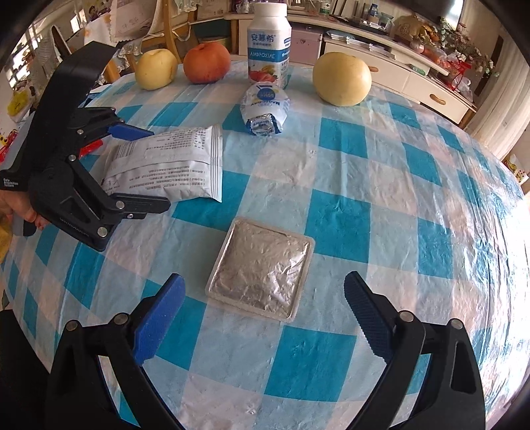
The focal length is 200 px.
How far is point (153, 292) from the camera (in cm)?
13.5
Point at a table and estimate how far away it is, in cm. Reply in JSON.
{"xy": [380, 205], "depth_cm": 16.8}
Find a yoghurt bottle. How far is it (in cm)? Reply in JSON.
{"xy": [269, 43], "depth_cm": 17.6}
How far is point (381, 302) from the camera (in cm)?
7.6
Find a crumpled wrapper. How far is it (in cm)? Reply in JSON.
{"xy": [265, 109], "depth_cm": 19.1}
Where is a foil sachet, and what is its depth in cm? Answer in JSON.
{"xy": [261, 268], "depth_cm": 13.6}
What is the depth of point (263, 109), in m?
0.19
